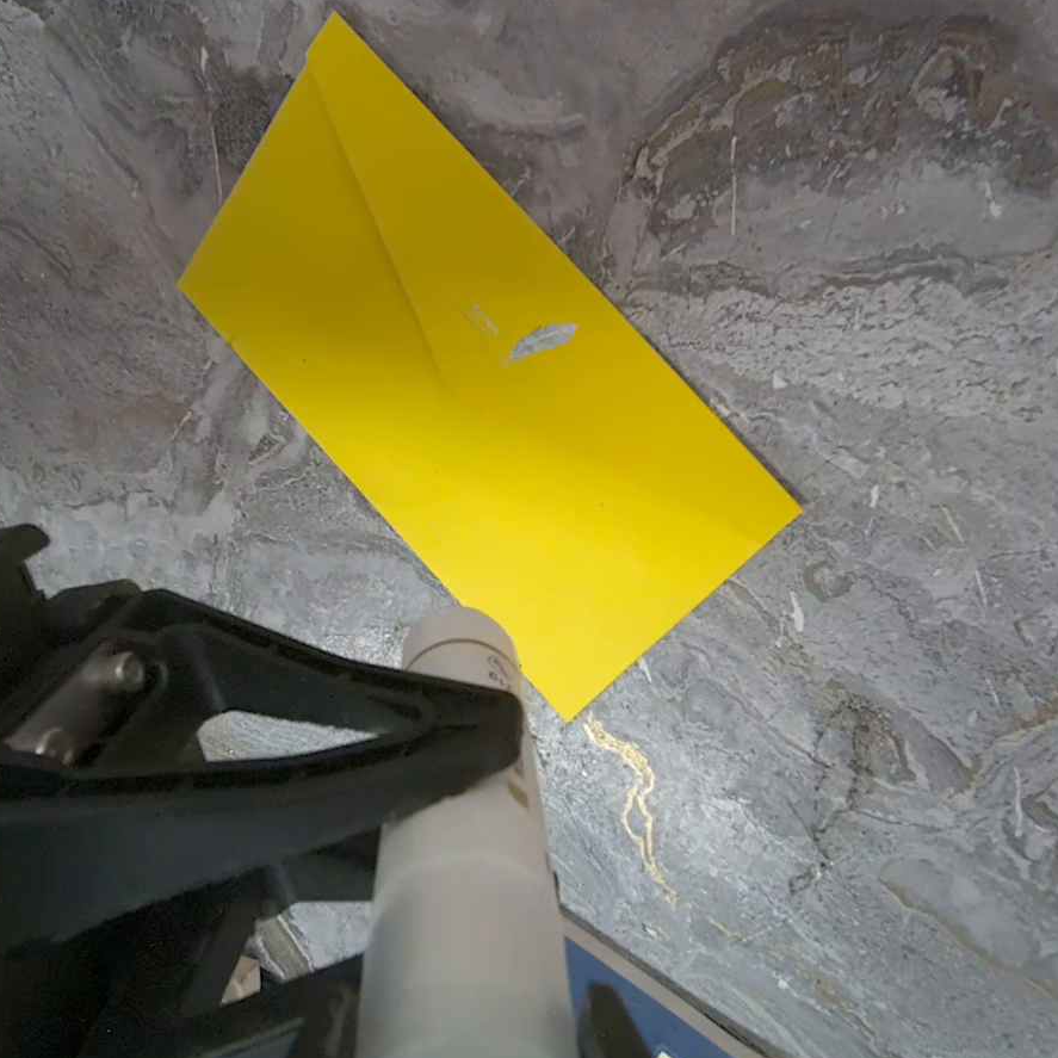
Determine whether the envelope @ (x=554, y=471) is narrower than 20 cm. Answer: yep
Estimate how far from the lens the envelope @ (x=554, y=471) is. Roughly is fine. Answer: roughly 28 cm
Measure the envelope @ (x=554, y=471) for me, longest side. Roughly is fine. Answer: roughly 22 cm
